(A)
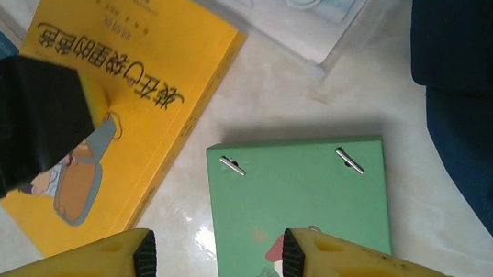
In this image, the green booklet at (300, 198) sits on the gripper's right.
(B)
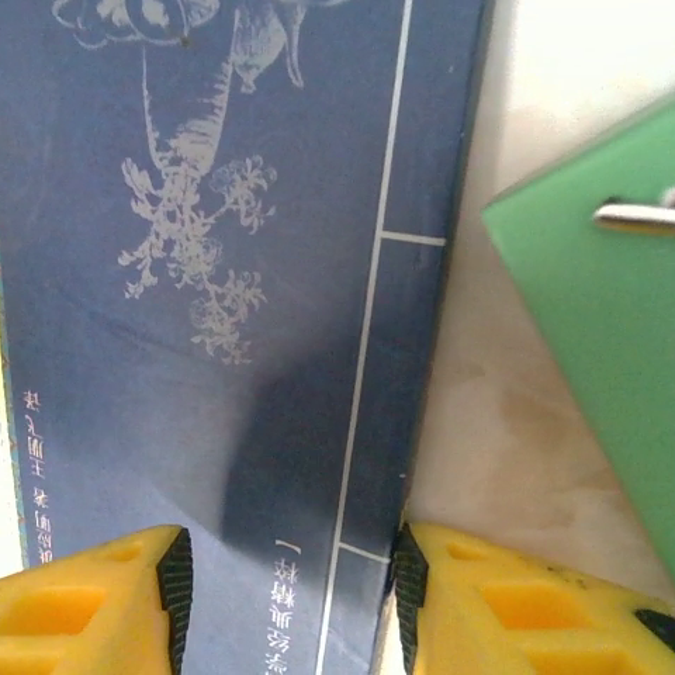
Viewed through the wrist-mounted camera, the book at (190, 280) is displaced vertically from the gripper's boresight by four centimetres up.
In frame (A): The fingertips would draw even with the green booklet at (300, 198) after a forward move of eight centimetres.
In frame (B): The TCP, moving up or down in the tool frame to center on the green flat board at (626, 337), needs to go five centimetres up.
